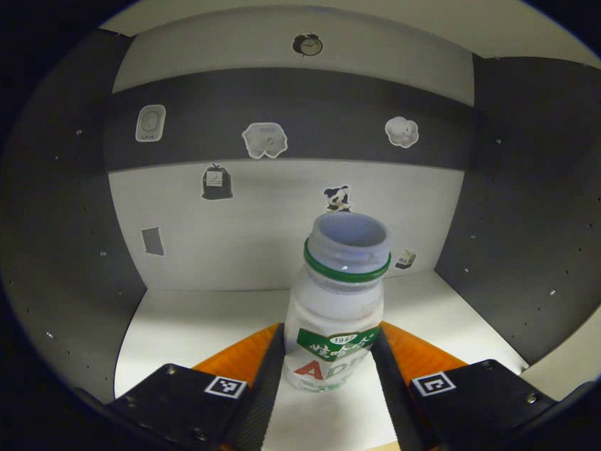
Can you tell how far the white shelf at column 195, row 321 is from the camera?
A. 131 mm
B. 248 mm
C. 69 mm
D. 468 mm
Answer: B
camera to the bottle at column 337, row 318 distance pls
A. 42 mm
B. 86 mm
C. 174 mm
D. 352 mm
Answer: B
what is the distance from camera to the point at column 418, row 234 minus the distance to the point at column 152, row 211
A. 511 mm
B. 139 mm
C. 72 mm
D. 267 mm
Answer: C
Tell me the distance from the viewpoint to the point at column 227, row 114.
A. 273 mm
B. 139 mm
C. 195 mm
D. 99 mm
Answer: C
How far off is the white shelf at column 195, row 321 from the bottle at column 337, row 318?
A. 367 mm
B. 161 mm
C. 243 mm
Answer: C
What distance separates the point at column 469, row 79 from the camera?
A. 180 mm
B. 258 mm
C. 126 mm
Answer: A
